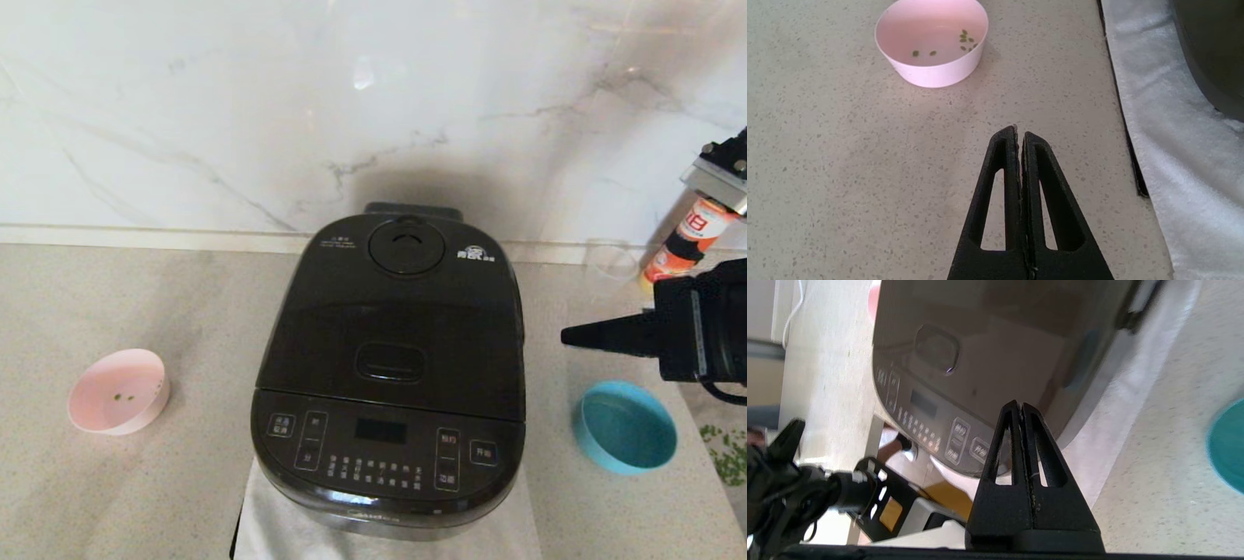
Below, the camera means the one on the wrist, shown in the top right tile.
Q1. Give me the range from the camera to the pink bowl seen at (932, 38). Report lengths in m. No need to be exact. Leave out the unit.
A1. 0.42

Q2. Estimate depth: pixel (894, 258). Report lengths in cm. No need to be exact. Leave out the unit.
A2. 29

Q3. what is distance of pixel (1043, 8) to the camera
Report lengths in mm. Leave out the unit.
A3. 461

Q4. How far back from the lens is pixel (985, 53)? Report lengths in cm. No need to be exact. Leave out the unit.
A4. 42

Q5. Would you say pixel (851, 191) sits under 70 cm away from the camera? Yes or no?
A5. Yes

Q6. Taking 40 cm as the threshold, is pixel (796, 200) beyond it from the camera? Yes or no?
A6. No

